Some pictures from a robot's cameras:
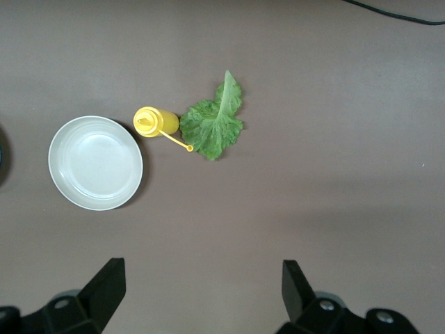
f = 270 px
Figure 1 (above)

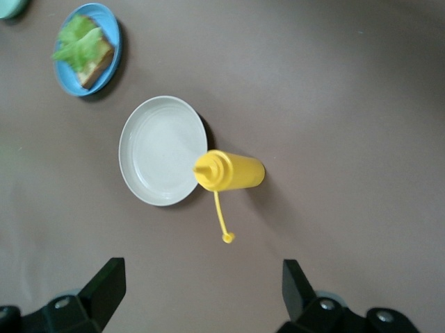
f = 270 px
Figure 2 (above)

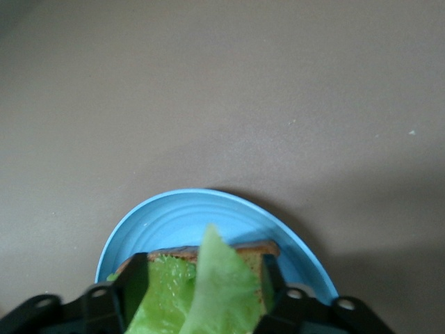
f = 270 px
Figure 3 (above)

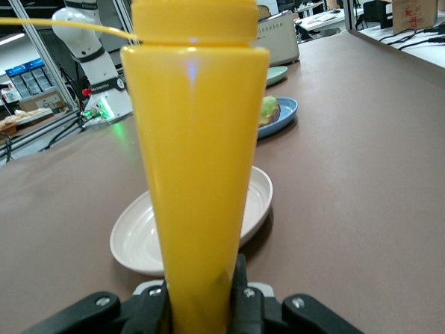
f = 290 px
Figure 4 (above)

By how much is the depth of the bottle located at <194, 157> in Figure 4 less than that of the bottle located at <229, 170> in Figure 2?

231 mm.

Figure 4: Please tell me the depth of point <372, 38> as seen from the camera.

1070 mm.

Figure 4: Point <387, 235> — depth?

249 mm.

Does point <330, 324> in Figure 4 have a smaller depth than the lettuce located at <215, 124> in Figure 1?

Yep.

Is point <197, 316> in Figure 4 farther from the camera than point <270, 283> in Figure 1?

Nope.

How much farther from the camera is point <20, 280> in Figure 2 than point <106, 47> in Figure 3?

442 mm.

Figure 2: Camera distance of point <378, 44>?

364 mm.

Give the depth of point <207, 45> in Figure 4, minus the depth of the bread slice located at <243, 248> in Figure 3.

-116 mm.

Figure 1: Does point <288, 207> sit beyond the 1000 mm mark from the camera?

Nope.

